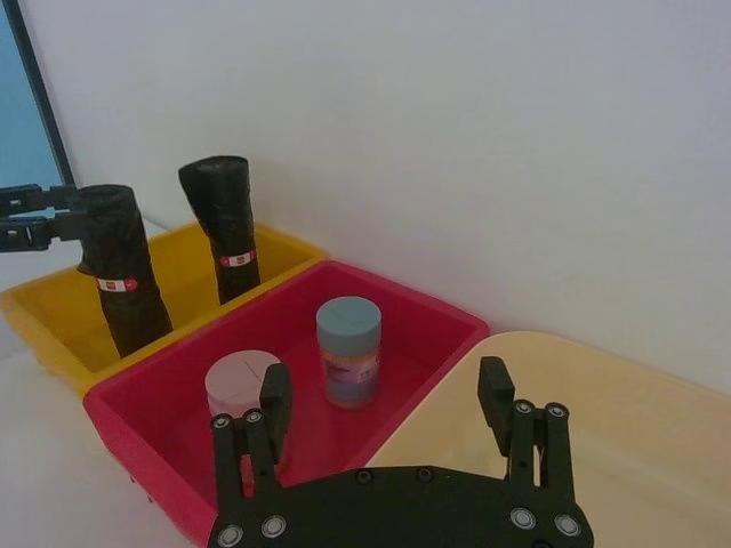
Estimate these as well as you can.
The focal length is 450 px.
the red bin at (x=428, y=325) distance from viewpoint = 14.8 inches
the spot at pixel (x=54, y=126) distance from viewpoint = 29.5 inches
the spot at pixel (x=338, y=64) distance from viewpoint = 14.0 inches
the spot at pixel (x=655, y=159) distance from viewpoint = 10.0 inches
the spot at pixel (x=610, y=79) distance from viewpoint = 9.9 inches
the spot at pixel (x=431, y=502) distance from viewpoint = 4.1 inches
